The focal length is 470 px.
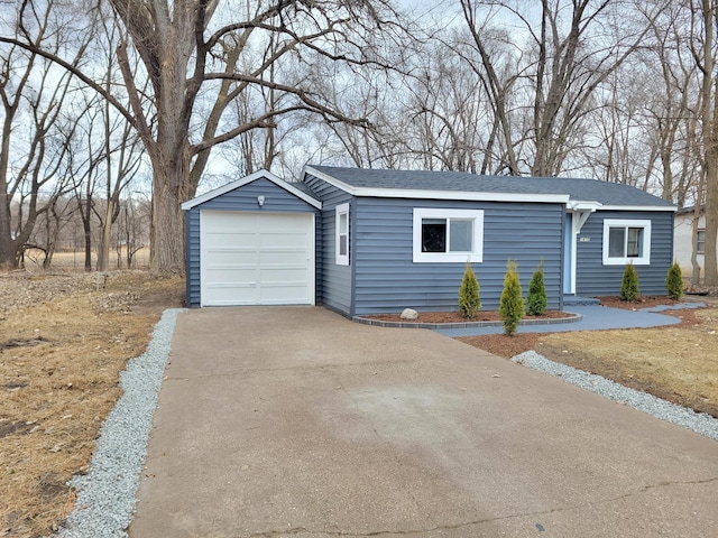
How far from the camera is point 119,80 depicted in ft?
73.1

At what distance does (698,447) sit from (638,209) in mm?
10494

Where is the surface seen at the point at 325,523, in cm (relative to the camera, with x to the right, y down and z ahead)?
(-16, 122, 225)

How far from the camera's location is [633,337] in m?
6.85

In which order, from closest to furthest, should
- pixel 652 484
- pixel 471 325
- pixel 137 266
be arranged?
pixel 652 484 → pixel 471 325 → pixel 137 266

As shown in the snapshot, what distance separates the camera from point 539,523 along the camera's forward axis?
2256 millimetres

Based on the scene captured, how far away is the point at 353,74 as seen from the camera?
12742mm

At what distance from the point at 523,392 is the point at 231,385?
9.05 ft

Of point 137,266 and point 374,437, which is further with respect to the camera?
point 137,266

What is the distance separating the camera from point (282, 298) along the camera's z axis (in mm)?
10289

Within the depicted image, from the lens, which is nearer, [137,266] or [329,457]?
[329,457]

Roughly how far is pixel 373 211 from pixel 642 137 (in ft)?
77.0

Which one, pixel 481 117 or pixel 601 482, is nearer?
pixel 601 482

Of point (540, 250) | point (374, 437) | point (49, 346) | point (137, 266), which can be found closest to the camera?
point (374, 437)

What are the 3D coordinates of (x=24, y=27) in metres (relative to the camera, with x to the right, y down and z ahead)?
(-9.29, -6.71, 13.10)

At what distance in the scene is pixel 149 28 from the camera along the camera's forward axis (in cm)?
1235

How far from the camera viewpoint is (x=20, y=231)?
22891 mm

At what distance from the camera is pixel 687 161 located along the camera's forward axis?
867 inches

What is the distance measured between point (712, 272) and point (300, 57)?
1442 centimetres

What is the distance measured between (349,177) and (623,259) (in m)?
7.72

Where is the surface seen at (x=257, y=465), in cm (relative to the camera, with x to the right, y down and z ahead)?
(-61, 119, 285)

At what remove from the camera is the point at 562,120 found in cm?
2128

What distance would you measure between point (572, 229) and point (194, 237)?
8.88 meters
